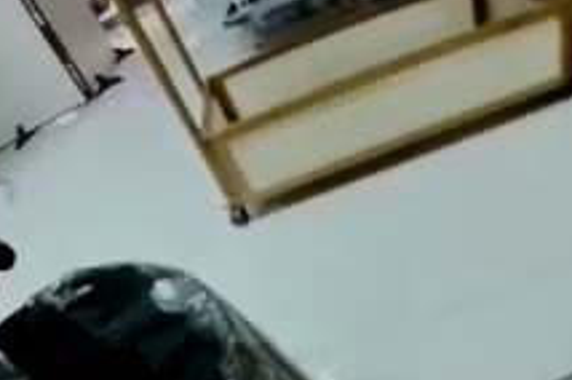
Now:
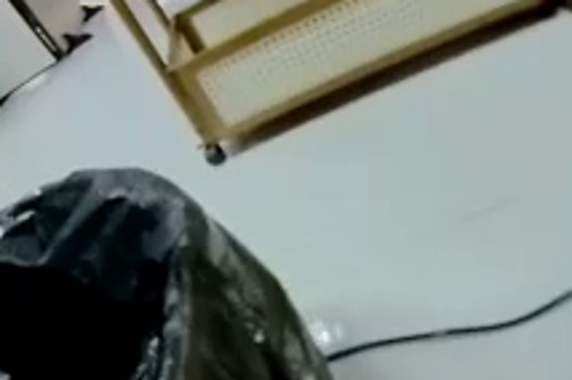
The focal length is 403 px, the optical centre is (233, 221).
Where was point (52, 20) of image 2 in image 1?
[84, 58]
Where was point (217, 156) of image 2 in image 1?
[242, 217]
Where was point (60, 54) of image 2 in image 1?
[90, 94]
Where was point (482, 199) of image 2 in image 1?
[493, 281]
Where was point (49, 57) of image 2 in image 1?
[79, 96]
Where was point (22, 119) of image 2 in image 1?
[49, 155]
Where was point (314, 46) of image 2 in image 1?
[341, 122]
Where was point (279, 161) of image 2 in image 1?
[301, 229]
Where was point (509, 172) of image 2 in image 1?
[520, 256]
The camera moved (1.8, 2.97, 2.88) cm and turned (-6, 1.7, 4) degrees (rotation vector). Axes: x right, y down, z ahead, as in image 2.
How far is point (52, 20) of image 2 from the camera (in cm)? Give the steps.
In image 1: (84, 58)
Lens distortion: too large to triangulate
Estimated depth ≈ 192.6 cm
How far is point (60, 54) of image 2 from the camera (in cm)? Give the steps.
In image 1: (90, 94)
Lens distortion: too large to triangulate
Estimated depth ≈ 191.9 cm
